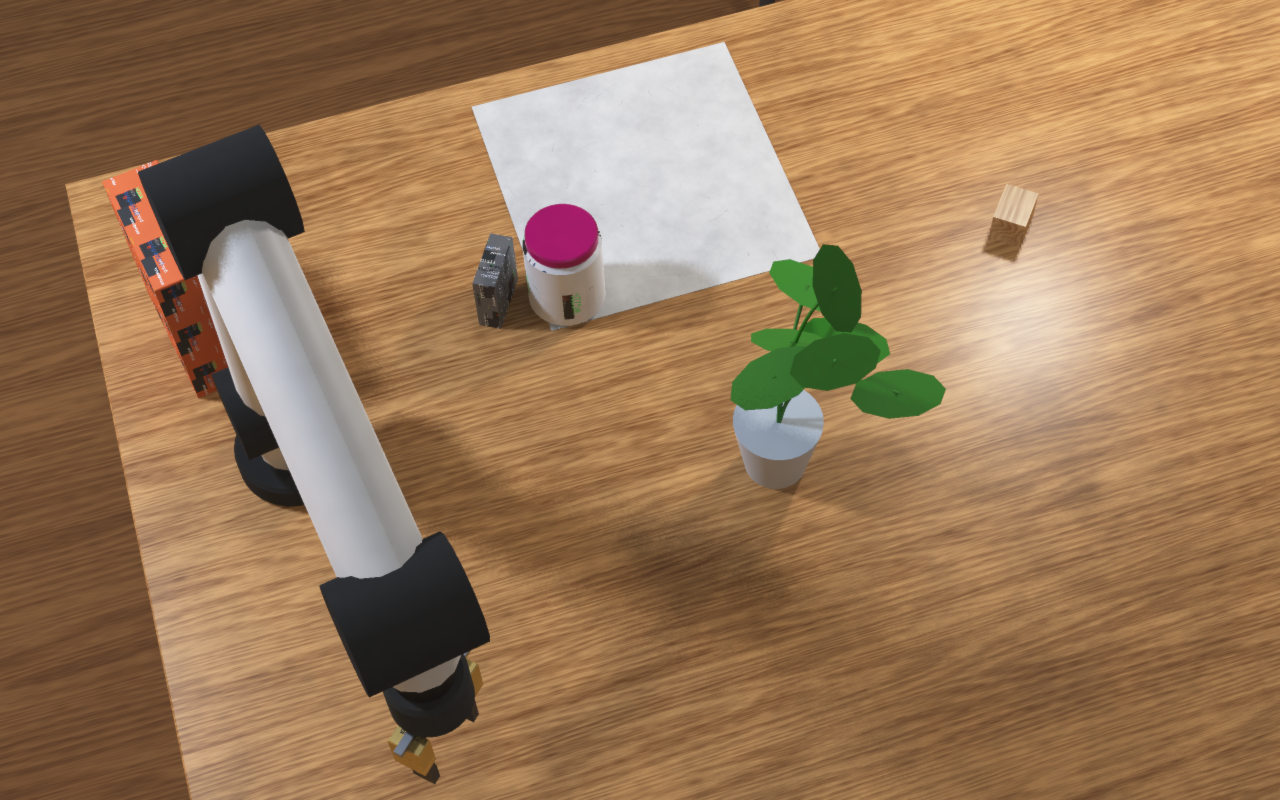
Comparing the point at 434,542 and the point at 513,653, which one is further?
the point at 513,653

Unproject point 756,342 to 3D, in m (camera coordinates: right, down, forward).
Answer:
(0.113, -0.056, 1.871)

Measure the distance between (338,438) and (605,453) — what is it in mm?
599

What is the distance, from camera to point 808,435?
6.570 feet

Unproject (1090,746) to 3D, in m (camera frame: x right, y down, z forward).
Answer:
(0.446, 0.343, 1.904)

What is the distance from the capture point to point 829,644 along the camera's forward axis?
1.969 meters

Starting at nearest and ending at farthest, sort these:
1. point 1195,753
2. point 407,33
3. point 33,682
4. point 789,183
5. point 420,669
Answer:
point 420,669 → point 1195,753 → point 789,183 → point 33,682 → point 407,33

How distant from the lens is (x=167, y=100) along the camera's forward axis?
3465 millimetres

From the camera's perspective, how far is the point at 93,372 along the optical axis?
124.23 inches

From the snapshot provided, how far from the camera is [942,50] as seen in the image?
7.858 feet

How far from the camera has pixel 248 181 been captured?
5.109 feet

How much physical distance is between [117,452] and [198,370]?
3.391 ft

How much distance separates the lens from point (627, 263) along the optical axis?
87.82 inches

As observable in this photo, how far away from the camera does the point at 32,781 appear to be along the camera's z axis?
2.780 m

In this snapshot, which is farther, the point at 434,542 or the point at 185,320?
the point at 185,320

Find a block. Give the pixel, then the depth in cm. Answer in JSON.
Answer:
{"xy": [1013, 215], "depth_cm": 220.6}

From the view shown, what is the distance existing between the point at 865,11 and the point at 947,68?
0.448 feet

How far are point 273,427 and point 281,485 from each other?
1.639 ft
